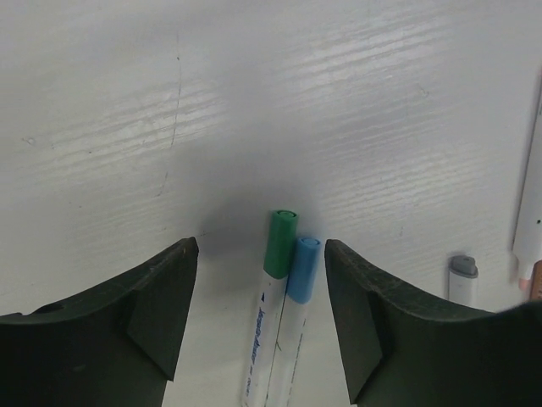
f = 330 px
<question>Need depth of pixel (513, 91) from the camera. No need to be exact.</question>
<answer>0.15 m</answer>
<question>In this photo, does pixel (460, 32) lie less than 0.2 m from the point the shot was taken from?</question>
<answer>yes</answer>
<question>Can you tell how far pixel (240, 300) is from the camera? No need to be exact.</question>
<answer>0.17 m</answer>
